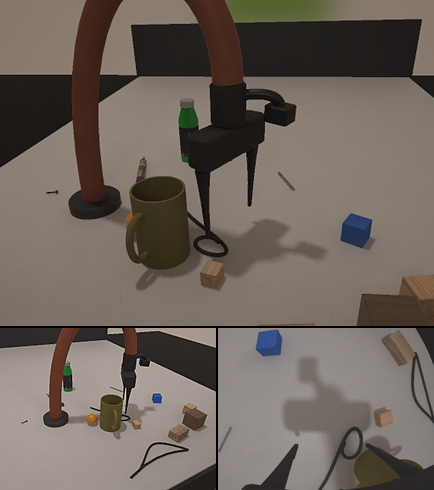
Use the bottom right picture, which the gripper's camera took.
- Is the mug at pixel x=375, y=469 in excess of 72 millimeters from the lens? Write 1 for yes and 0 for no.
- 1
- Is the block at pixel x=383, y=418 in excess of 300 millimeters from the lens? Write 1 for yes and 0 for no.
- 0
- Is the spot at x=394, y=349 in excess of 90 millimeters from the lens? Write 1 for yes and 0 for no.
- 1
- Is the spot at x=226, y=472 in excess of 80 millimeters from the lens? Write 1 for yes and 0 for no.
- 1
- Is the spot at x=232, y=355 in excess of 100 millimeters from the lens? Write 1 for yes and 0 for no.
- 1
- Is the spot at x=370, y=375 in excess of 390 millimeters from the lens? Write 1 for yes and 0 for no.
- 0
